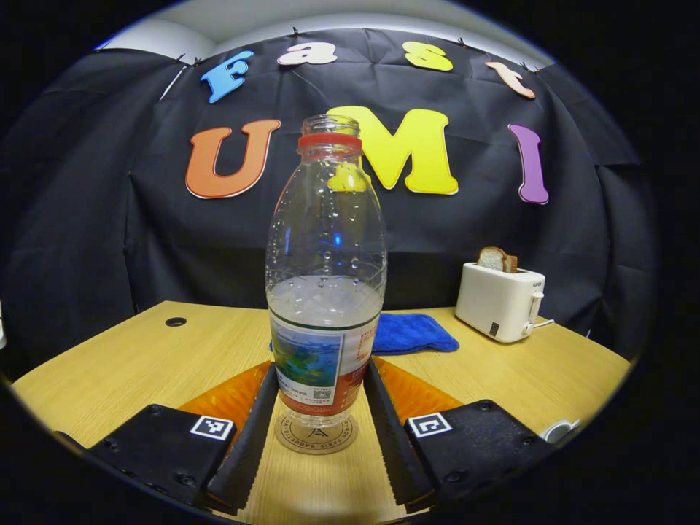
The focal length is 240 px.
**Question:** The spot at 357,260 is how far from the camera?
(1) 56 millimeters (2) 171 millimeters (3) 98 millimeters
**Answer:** 3

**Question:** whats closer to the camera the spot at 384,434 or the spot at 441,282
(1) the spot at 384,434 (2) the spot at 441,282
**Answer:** 1

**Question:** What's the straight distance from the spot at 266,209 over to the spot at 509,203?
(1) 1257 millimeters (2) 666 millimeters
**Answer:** 2

